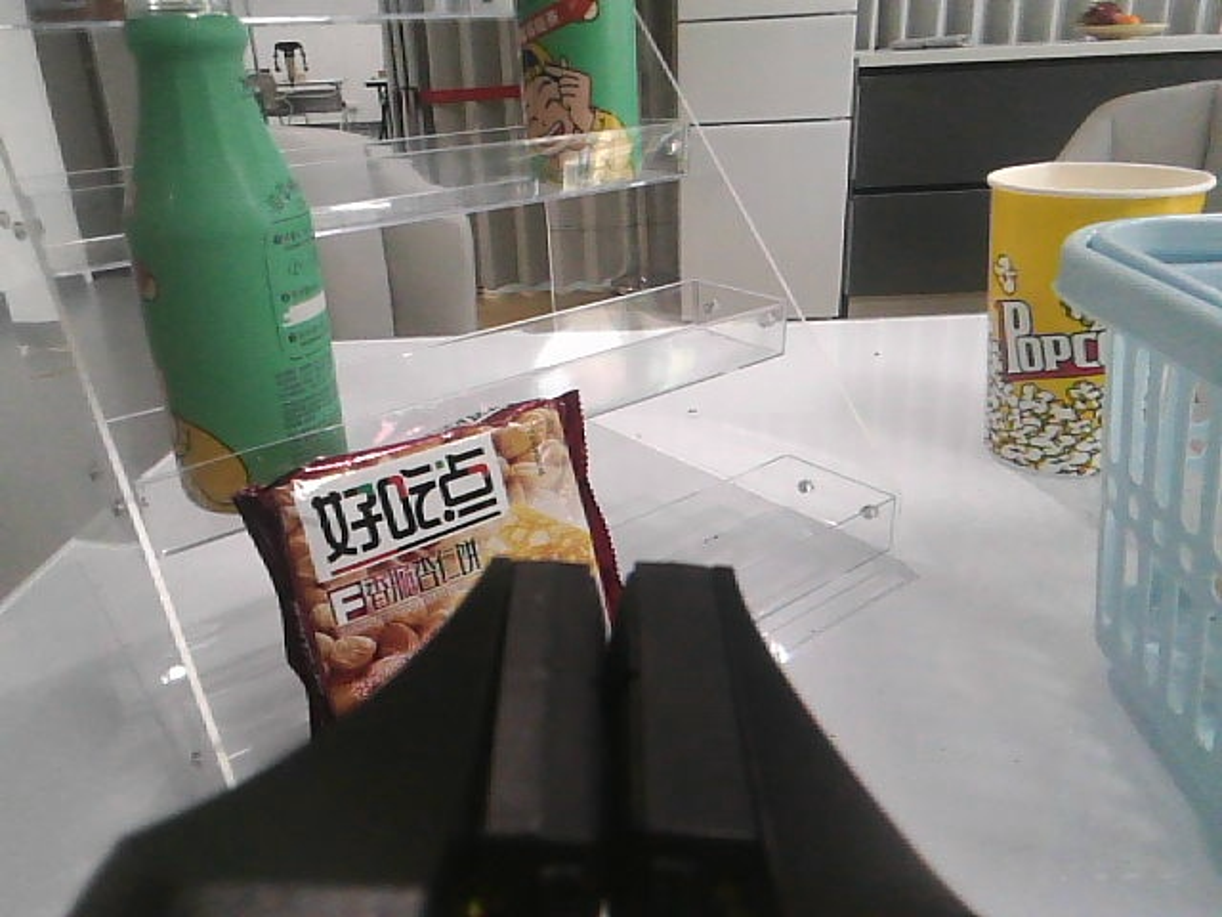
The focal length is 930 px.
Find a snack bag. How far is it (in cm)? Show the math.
Pixel: (436, 554)
Edges: (281, 608), (596, 503)
Span in pixels = sqrt((596 - 281)^2 + (608 - 503)^2) = 332 px
Real span ≈ 13.4 cm
Depth = focal length * real span / span in pixels = 930 * 13.4 / 332 = 37.5 cm
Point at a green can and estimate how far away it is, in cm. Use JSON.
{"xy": [577, 79], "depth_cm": 49.5}
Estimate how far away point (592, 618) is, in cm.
10.3
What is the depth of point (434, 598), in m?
0.355
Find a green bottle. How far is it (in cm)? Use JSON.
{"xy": [231, 251], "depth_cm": 33.2}
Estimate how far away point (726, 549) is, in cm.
52.4
